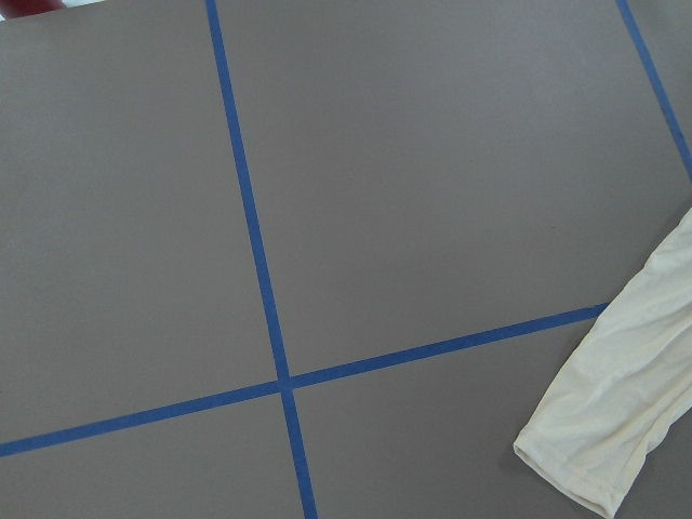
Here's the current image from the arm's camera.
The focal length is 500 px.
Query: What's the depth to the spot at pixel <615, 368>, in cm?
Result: 40.9 cm.
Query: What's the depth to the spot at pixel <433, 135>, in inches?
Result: 18.1 in.
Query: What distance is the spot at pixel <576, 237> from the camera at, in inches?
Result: 17.4 in.
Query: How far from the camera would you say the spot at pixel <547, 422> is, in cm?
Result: 39.8 cm.
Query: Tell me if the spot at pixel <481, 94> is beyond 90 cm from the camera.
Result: No.
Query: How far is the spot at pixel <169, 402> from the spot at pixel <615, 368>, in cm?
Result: 36.3 cm.
